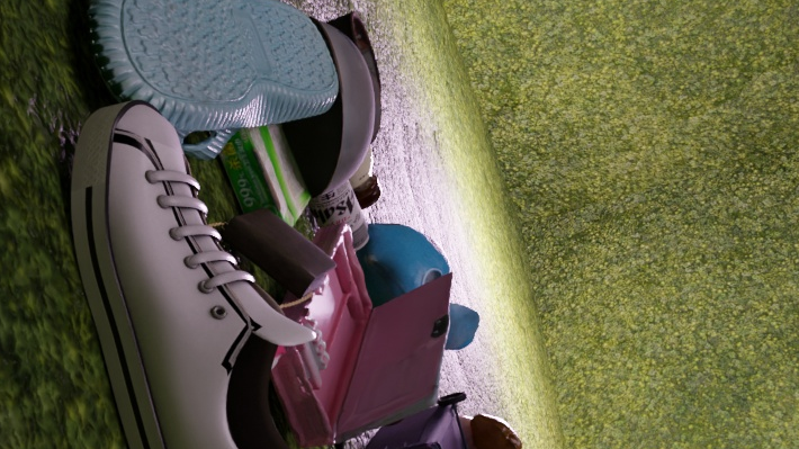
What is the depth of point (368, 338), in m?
0.754
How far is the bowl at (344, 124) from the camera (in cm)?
87.5
